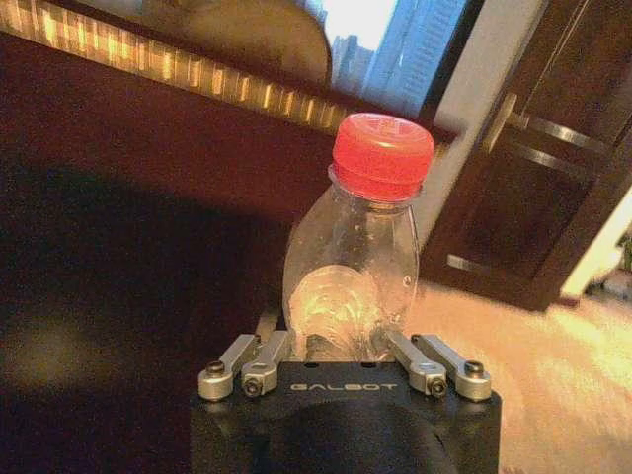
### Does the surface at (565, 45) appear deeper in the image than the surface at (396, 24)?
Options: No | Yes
No

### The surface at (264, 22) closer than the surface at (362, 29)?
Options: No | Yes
Yes

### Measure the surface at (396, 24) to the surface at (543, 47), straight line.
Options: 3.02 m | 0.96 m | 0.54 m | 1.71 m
0.96 m

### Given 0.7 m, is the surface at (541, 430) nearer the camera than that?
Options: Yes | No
No

